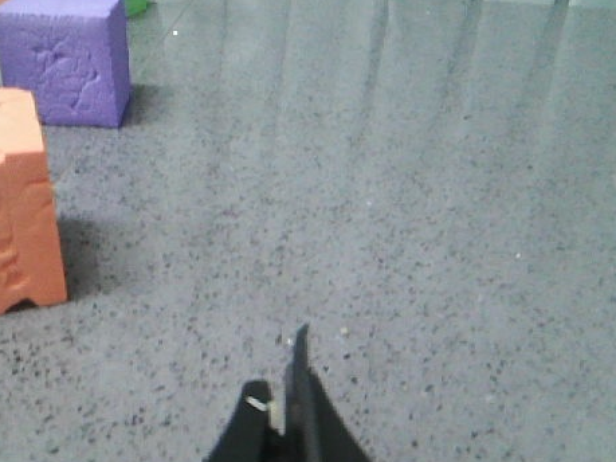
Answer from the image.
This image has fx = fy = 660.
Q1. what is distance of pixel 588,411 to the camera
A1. 20.9 centimeters.

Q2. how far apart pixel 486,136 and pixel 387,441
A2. 24.9 centimeters.

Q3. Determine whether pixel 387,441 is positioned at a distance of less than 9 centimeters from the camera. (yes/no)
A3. No.

